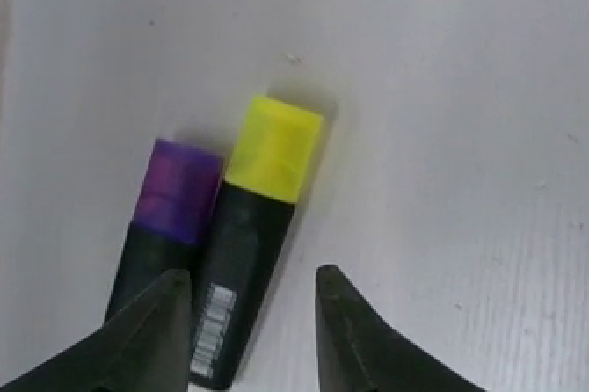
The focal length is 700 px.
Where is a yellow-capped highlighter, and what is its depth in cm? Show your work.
Pixel: (275, 143)
Edge pixels: (196, 382), (289, 104)
Apparent span = sqrt((289 - 196)**2 + (382 - 104)**2) = 293 px
Actual span ~ 10.2 cm
Depth = focal length * actual span / apparent span = 700 * 10.2 / 293 = 24.4 cm
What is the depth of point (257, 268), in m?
0.238
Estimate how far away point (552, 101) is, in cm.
23.4
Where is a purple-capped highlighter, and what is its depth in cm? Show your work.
Pixel: (181, 188)
Edge pixels: (129, 225), (201, 247)
Apparent span = sqrt((201 - 129)**2 + (247 - 225)**2) = 75 px
Actual span ~ 2.7 cm
Depth = focal length * actual span / apparent span = 700 * 2.7 / 75 = 25.2 cm
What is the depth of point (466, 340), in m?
0.240
